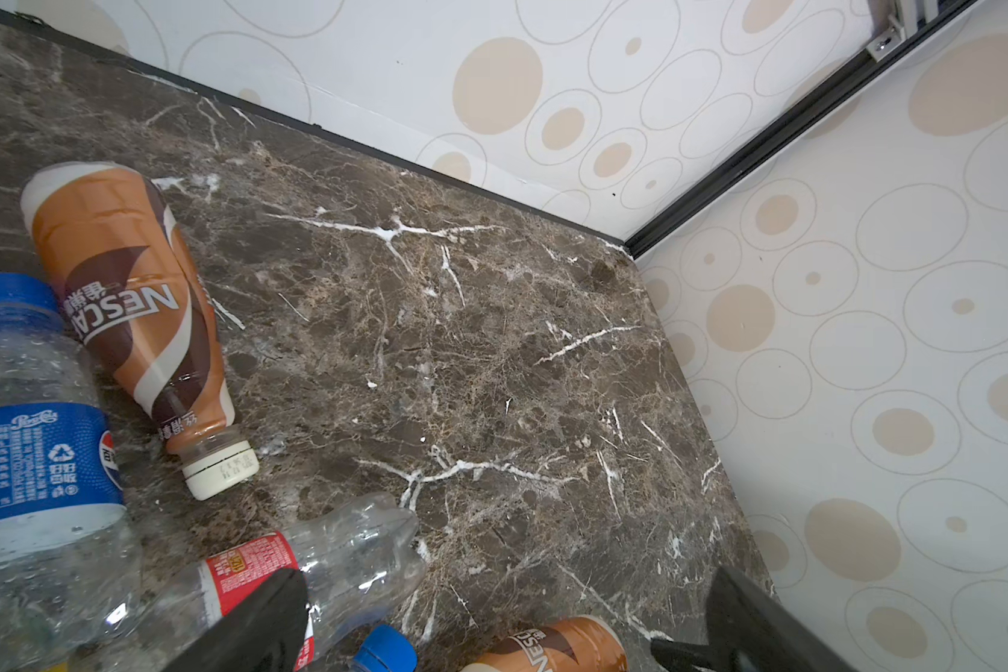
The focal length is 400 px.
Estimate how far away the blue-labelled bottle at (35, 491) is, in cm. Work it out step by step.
Real span ≈ 15.2 cm
Edge pixels: (35, 279), (35, 663)
Span in pixels = 663 - 279 = 384 px
Depth = focal length × real span / span in pixels = 400 × 15.2 / 384 = 15.8 cm
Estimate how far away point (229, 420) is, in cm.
21.5
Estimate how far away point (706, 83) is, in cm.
52.2
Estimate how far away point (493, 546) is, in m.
0.322
